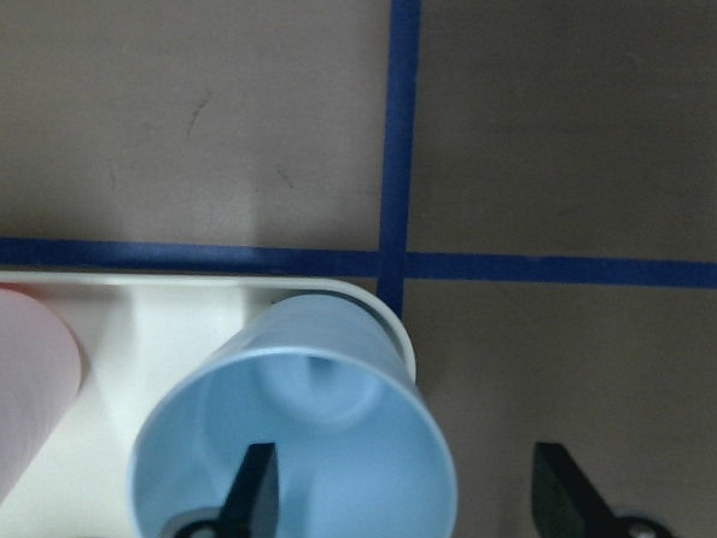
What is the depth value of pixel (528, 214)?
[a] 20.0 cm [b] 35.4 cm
[a] 20.0 cm
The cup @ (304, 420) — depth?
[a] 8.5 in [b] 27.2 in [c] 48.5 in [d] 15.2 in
[a] 8.5 in
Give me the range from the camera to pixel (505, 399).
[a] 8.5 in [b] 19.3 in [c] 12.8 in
[a] 8.5 in
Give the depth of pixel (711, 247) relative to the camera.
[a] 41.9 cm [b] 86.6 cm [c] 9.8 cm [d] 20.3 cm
[d] 20.3 cm
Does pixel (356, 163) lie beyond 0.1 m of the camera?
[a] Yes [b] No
[a] Yes
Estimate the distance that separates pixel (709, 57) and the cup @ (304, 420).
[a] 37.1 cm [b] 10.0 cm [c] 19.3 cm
[c] 19.3 cm
